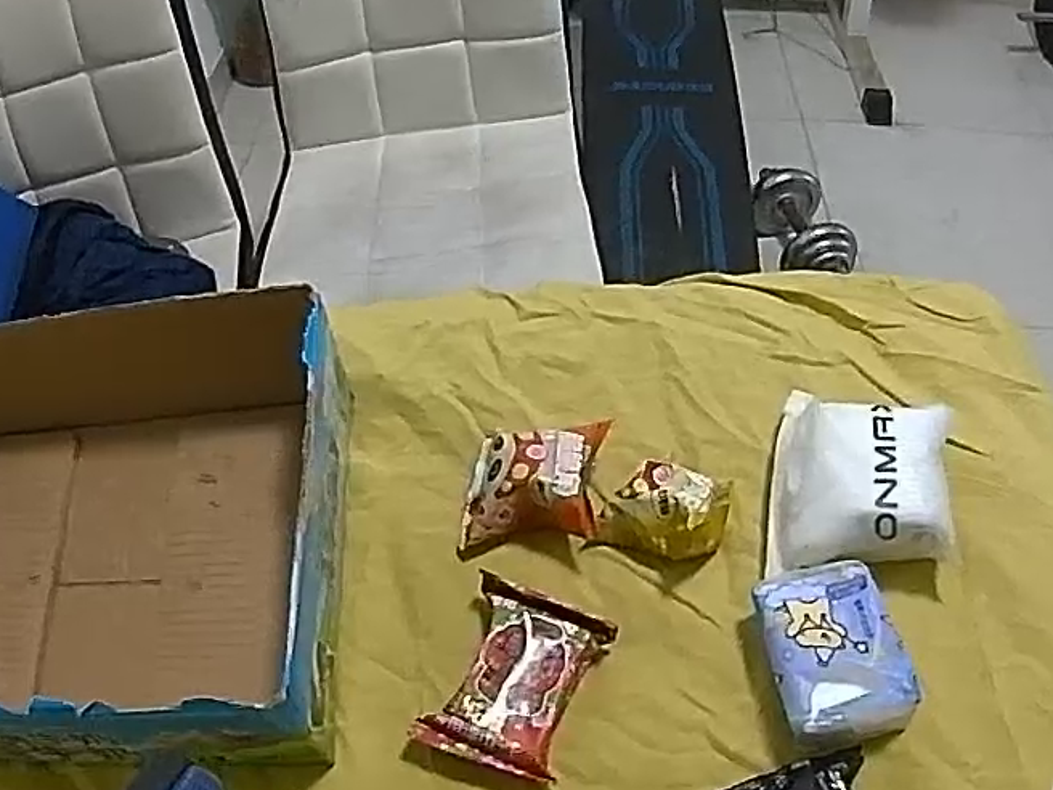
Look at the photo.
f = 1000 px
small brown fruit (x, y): not in this picture
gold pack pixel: [671, 508]
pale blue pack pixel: [838, 651]
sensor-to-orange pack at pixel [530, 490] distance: 22.5 inches
